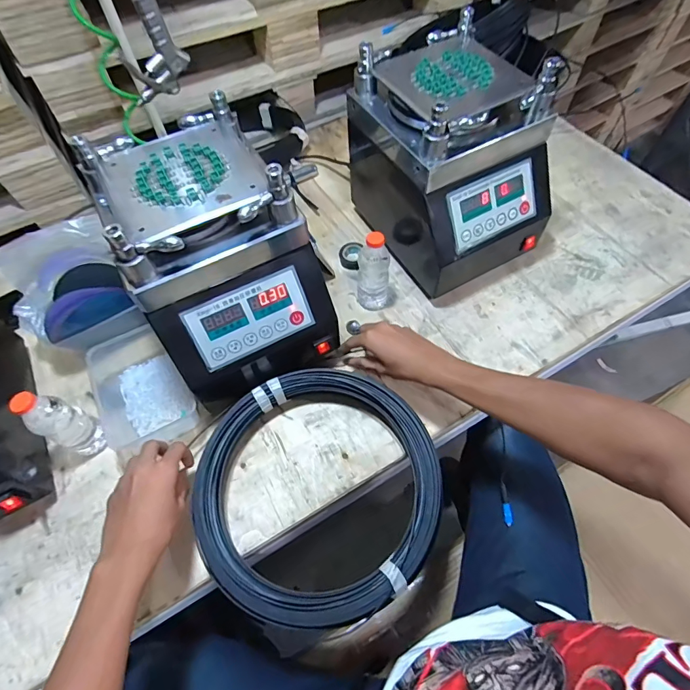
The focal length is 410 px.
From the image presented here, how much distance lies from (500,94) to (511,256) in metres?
0.258

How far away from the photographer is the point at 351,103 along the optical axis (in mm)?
632

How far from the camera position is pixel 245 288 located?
1.697 feet

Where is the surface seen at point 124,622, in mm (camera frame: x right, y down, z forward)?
(-191, 240, 359)

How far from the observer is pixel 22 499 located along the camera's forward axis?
535mm

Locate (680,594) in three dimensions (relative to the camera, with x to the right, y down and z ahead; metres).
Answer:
(0.475, 0.353, 0.581)

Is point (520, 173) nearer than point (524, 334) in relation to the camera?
Yes

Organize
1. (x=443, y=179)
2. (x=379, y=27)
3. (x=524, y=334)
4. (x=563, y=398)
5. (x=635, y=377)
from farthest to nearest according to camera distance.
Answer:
(x=635, y=377), (x=379, y=27), (x=524, y=334), (x=443, y=179), (x=563, y=398)

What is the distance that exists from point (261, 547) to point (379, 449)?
0.201 meters

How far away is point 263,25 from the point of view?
87.1cm

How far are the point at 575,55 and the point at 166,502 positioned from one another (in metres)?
1.778

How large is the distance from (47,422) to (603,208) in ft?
3.277

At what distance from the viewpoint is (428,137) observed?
517 millimetres

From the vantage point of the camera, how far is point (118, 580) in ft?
1.255

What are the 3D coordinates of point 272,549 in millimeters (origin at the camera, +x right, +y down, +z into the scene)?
(-95, 269, 545)

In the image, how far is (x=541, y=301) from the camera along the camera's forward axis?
2.305ft

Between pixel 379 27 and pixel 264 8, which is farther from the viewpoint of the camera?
pixel 379 27

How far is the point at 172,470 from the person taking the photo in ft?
1.569

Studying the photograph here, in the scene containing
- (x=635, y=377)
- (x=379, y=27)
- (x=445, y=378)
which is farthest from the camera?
(x=635, y=377)

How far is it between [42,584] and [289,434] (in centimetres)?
35.5

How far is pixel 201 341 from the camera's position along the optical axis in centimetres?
51.9

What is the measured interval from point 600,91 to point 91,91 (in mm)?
1886

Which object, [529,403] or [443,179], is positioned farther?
[443,179]
